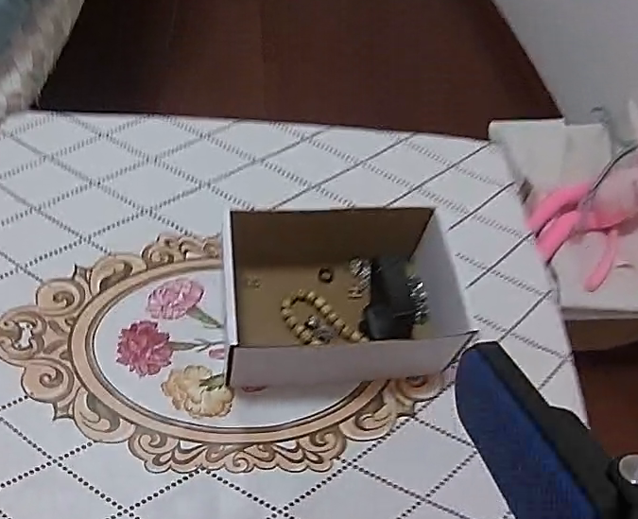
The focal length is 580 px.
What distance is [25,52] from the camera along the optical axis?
606mm

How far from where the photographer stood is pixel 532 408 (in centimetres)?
9.3

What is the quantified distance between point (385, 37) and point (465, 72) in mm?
243

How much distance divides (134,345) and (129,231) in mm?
111

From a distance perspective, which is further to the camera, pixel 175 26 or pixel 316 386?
pixel 175 26

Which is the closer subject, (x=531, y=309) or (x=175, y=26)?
(x=531, y=309)

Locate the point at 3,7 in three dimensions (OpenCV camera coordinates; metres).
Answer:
(-0.342, -0.274, 0.524)

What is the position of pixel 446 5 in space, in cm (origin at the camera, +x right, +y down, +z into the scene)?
(43.0, -78.2, 168.5)

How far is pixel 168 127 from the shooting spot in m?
0.560

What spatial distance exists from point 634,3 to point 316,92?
75.6 cm

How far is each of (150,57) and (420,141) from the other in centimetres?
93.5

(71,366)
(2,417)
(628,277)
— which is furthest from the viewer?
(628,277)

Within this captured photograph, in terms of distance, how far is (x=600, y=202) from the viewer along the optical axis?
0.913 metres

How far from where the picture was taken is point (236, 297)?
46.1cm

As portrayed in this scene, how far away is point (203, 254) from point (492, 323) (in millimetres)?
256

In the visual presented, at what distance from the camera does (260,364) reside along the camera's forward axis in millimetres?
389

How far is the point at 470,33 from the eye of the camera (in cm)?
160.7

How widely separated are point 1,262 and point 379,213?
0.316 m

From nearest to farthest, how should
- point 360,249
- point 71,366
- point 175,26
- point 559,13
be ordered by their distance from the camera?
1. point 71,366
2. point 360,249
3. point 559,13
4. point 175,26

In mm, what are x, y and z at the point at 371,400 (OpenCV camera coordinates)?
(42, 107, 431)

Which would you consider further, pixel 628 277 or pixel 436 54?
pixel 436 54

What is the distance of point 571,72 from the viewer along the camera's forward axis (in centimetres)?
122.6

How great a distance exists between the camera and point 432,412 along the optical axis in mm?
433
